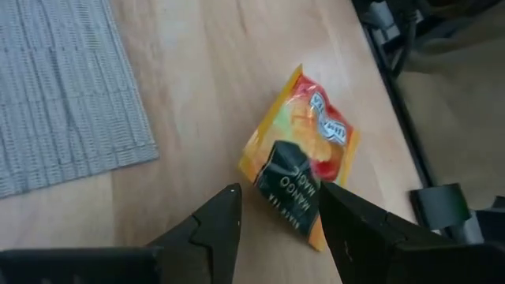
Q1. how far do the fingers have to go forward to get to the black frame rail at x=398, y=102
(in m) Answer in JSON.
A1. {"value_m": 0.090}

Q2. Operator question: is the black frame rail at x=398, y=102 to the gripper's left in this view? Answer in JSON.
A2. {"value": false}

